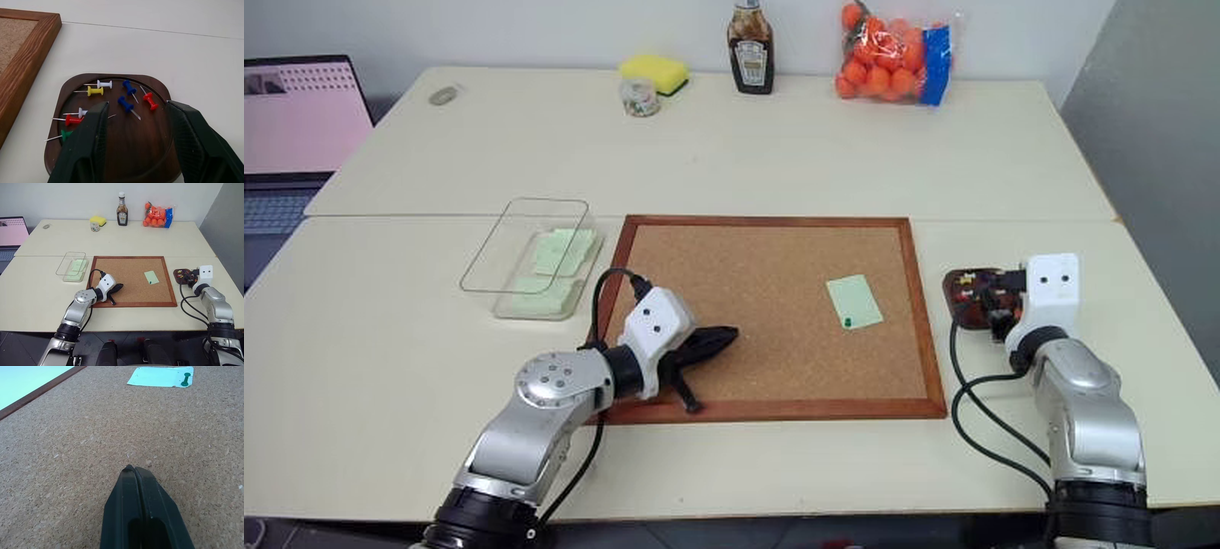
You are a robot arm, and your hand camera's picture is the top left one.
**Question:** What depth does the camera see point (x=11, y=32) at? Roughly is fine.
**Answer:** 179 mm.

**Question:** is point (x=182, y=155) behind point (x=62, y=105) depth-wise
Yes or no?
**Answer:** No.

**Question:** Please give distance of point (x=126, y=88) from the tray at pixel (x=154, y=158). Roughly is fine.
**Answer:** 67 mm.

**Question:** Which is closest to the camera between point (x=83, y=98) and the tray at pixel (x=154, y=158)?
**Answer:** The tray at pixel (x=154, y=158).

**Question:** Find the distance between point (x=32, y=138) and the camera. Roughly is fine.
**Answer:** 123 mm.

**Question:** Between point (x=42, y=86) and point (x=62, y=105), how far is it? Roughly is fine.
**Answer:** 35 mm.

